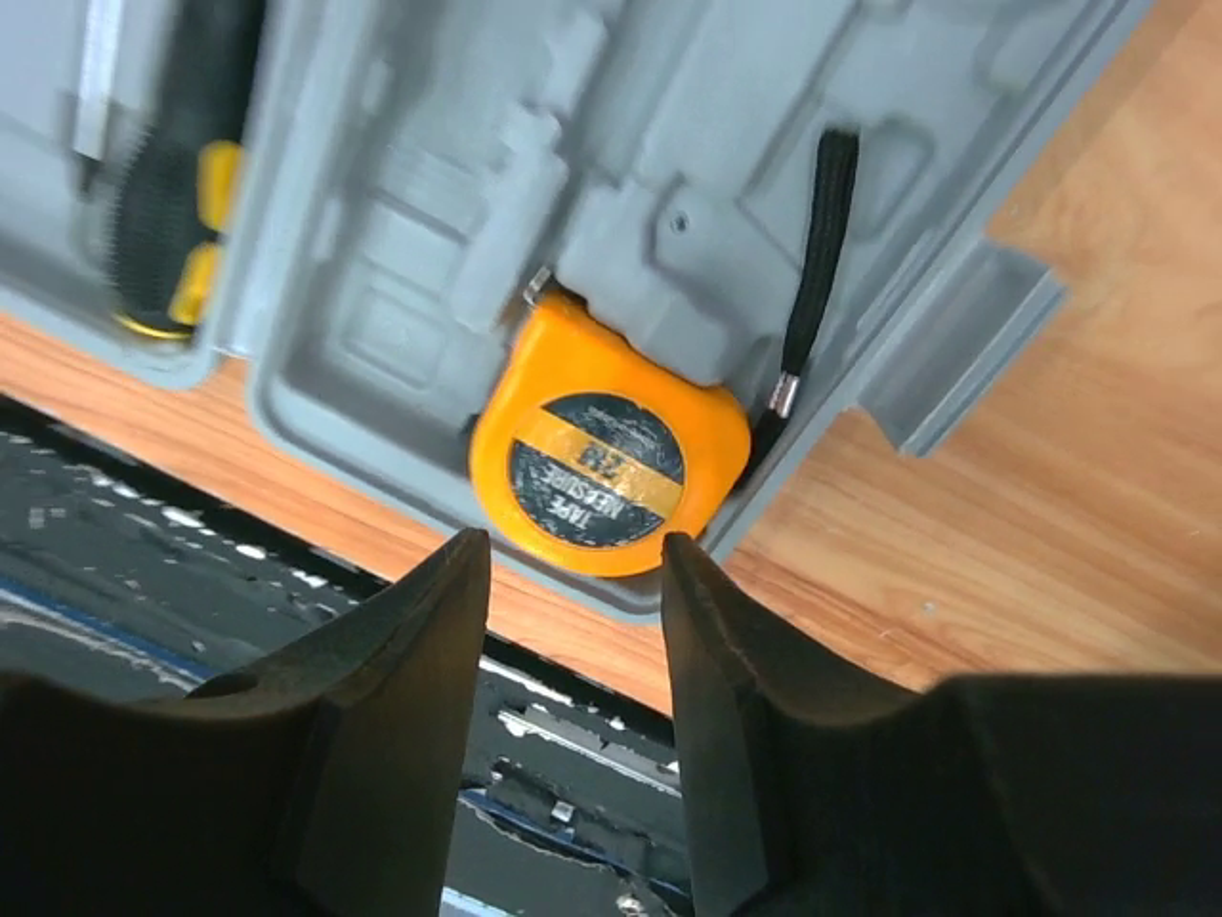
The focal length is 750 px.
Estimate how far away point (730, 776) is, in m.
0.08
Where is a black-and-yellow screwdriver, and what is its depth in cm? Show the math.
Position in the image: (176, 191)
Edge pixels: (138, 152), (235, 174)
Span in pixels = √((235 - 138)² + (174 - 152)²) = 99 px
Physical span ≈ 1.9 cm
Depth = focal length · physical span / span in pixels = 750 · 1.9 / 99 = 14.4 cm
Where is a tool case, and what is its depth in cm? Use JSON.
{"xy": [443, 148], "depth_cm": 16.0}
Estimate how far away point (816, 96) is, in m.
0.14
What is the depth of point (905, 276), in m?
0.15
